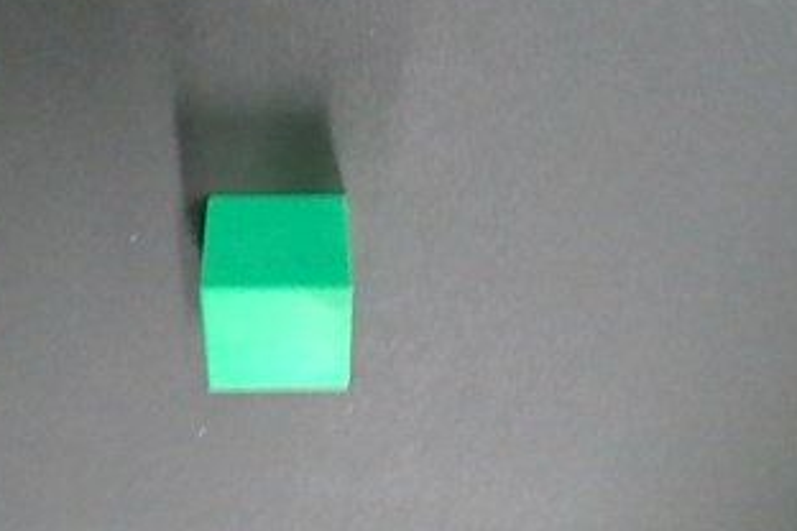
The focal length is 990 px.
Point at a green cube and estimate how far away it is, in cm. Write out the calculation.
Pixel: (277, 259)
Opposite edges: (277, 195), (277, 391)
Span in pixels = 391 - 195 = 196 px
Actual span ≈ 4.8 cm
Distance from the camera = focal length · actual span / span in pixels = 990 · 4.8 / 196 = 24.2 cm
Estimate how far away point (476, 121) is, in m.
0.231
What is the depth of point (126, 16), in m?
0.211
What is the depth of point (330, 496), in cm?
33.1
